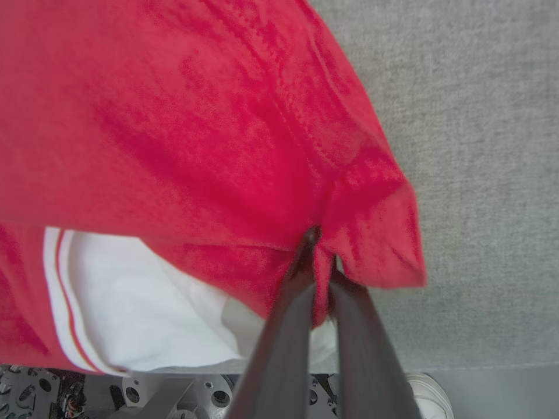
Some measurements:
What's the straight distance from the spot at (172, 142) over to the spot at (261, 95)? (in centimeters)
=> 3.3 centimeters
How far off is the spot at (172, 142) from whoever took this picture? (in centimeters)
=> 9.7 centimeters
How far is the spot at (311, 182) from where the picture was taken? (in centimeters)
=> 9.3 centimeters
Estimate the distance between the camera and the spot at (377, 123). (in centimeters)
=> 8.3 centimeters
Distance of the spot at (261, 95) from the lens? (in centimeters)
=> 8.9 centimeters
